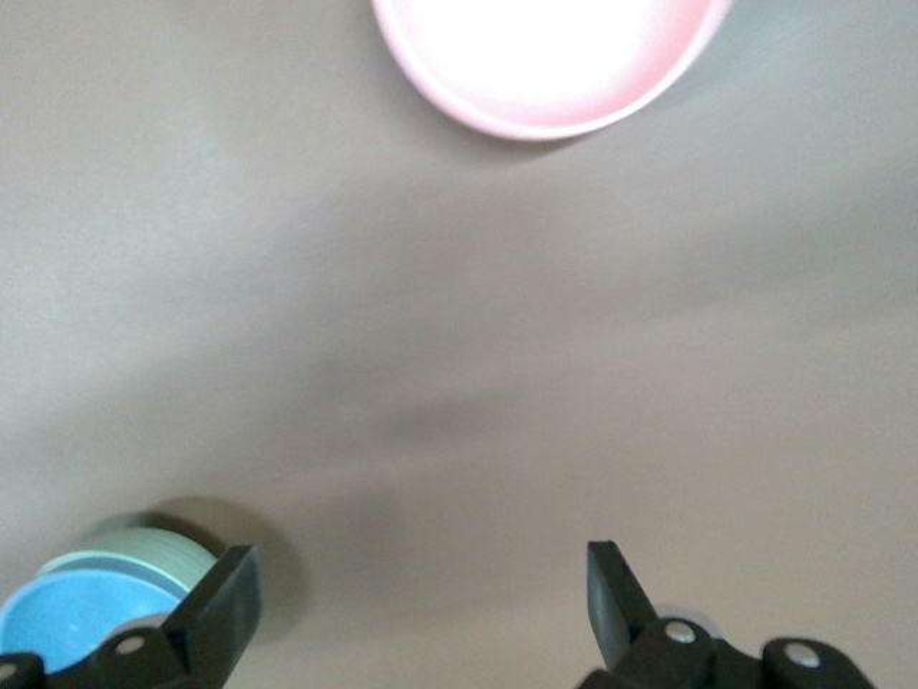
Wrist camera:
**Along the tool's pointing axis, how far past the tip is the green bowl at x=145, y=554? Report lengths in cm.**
14.3

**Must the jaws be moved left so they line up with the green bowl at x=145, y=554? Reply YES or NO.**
YES.

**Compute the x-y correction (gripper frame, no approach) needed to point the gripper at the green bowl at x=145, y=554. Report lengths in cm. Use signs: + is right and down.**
[-16.8, 7.6]

